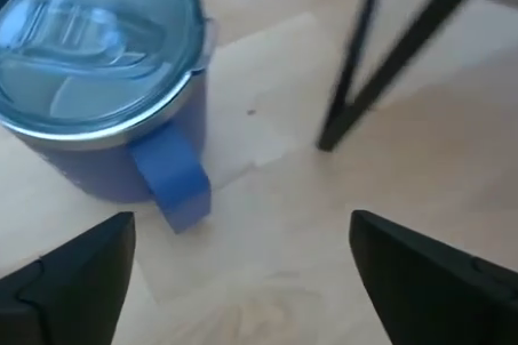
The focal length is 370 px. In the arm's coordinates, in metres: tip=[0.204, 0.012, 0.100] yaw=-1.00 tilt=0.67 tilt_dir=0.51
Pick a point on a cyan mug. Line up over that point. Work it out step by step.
Cyan mug: pixel (87, 40)
Where the gripper would land: (219, 259)
Offset right in the picture ≈ -0.059 m
Offset up in the picture ≈ 0.080 m
Picture right, in the arm's axes = (cos(yaw), sin(yaw)) = (cos(-1.00), sin(-1.00)) = (0.540, -0.841)
Picture up, in the arm's axes = (-sin(yaw), cos(yaw)) = (0.841, 0.540)
Move = offset right × picture right + offset up × picture up = -0.059 × (0.540, -0.841) + 0.080 × (0.841, 0.540) = (0.035, 0.093) m
Target = tip + move = (0.204, 0.012) + (0.035, 0.093) = (0.239, 0.105) m
Distance to move = √(0.035² + 0.093²) = 0.099 m
Lined up before moving (within 0.02 m)? 0.099 ≥ 0.02, so no
